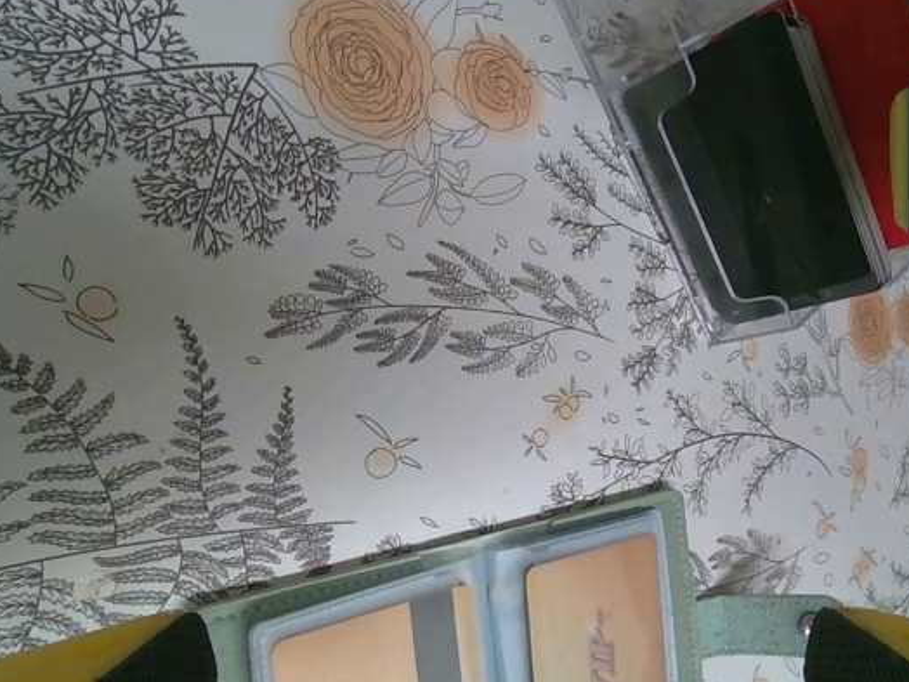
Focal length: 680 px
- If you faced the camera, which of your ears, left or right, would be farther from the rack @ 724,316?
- right
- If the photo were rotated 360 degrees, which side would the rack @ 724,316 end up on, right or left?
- right
